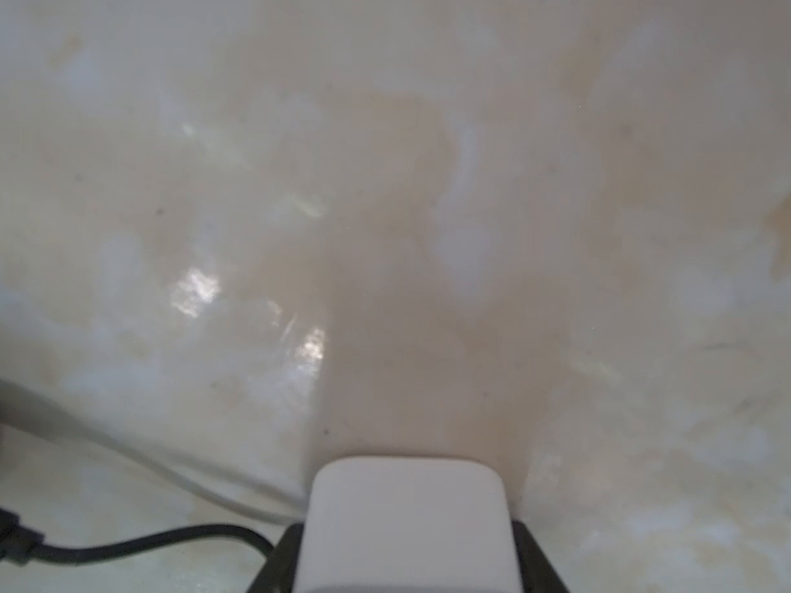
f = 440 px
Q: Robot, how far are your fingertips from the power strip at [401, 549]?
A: about 2.7 centimeters
